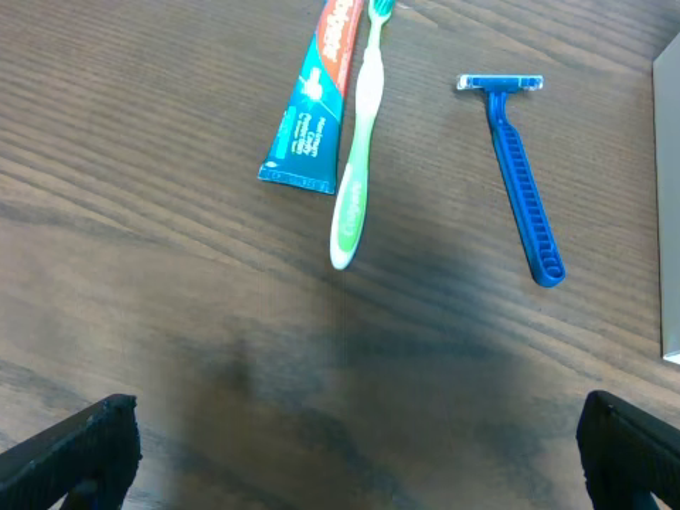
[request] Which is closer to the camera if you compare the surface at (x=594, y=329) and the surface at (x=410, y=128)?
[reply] surface at (x=594, y=329)
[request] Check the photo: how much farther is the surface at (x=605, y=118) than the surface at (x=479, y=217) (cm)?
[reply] 3.6
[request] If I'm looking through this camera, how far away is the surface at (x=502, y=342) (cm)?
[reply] 18.7
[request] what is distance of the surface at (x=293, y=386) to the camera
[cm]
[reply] 17.3
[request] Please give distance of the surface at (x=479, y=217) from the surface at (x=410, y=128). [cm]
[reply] 5.8
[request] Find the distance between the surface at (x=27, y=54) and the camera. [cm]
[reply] 23.1
